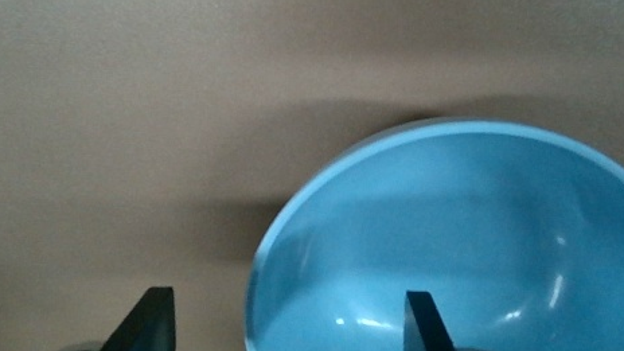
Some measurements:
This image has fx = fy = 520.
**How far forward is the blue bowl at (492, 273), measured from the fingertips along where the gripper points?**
Approx. 4.0 cm.

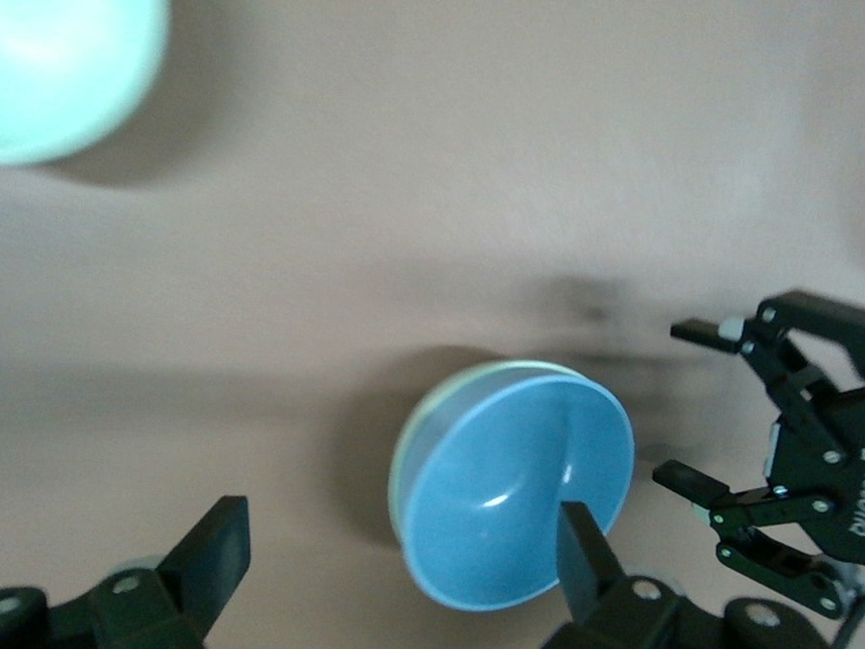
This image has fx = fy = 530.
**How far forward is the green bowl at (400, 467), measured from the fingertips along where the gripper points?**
Approx. 8.6 cm.

